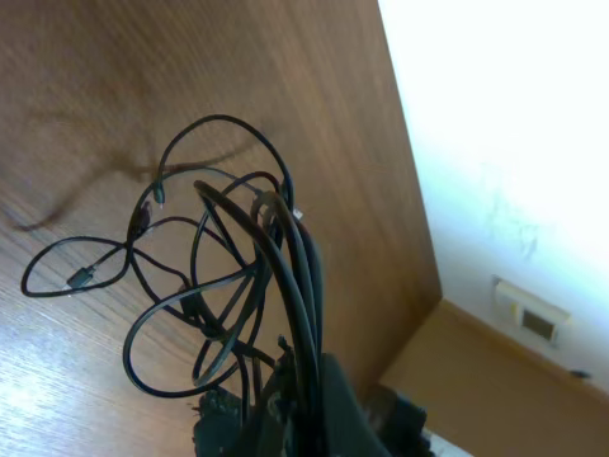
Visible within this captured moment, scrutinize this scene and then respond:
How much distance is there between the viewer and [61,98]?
0.949 ft

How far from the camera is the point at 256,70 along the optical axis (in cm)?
38.5

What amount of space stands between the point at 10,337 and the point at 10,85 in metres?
0.196

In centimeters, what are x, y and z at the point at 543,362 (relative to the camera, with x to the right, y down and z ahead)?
(49.6, 27.7, 83.1)

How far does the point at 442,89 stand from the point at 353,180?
15.8 centimetres

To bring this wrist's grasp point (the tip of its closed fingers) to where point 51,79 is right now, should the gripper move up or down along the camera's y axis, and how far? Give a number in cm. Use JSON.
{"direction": "up", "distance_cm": 13.5}

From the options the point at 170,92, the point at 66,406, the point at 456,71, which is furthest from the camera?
the point at 456,71

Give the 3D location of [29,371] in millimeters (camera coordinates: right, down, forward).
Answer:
(-235, 122, 357)

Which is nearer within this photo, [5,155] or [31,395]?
[5,155]

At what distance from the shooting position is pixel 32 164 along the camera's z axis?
29.4 cm

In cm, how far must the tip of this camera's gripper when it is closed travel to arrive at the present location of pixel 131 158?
29.8

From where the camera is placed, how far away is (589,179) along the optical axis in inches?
16.74

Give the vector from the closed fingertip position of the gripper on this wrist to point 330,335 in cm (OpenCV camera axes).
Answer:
(4.2, 14.5, 59.2)

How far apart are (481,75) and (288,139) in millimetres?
215

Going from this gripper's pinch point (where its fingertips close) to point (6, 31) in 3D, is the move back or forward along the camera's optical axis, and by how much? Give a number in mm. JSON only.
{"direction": "forward", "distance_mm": 160}

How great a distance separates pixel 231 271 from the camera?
472 millimetres

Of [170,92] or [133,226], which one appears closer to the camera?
[170,92]

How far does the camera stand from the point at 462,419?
824 mm

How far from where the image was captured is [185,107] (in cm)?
35.3

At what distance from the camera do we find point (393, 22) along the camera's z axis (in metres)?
0.458

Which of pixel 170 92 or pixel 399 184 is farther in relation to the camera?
pixel 399 184

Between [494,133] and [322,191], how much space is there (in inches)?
8.43

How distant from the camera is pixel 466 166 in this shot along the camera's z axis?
0.557m

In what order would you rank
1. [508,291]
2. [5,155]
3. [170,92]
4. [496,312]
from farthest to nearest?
[496,312]
[508,291]
[170,92]
[5,155]

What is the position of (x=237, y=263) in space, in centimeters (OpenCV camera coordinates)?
(-7.5, 4.0, 47.1)

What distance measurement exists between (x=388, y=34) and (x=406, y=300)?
0.531 meters

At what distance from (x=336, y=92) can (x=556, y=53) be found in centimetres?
21.7
